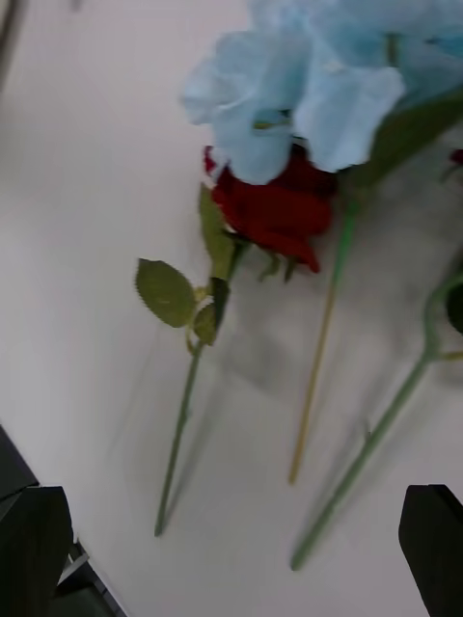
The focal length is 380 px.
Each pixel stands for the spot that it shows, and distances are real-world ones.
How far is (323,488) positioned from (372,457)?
3.9 centimetres

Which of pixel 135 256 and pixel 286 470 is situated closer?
pixel 286 470

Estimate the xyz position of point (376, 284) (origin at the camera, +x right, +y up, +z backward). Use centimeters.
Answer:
(9.1, 1.5, -23.0)

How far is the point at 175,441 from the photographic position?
0.305m

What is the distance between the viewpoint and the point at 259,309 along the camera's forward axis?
27.5 centimetres

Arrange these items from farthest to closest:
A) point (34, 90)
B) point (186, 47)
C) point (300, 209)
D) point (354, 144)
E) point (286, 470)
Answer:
point (34, 90) > point (186, 47) > point (286, 470) > point (300, 209) > point (354, 144)

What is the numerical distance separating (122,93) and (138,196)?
0.121 metres

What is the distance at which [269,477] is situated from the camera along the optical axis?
0.260 meters

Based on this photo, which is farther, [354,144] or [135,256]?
[135,256]

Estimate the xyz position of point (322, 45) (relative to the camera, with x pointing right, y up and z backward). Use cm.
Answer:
(3.5, 9.6, -13.6)

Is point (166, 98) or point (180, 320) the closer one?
point (180, 320)

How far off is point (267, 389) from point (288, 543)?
0.100 metres

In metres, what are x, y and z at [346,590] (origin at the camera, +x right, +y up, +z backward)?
(0.072, -0.169, -0.225)

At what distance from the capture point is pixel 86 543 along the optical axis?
36.2 centimetres

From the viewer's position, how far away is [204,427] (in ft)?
0.966

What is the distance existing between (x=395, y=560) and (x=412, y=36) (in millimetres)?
252

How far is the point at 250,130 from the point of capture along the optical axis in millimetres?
170

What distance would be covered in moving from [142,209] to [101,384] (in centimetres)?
17.2

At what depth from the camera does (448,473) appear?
0.659ft

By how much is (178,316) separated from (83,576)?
1.851 feet

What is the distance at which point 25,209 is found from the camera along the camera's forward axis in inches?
18.88

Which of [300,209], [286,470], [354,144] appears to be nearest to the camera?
[354,144]

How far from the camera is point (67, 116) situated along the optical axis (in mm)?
443
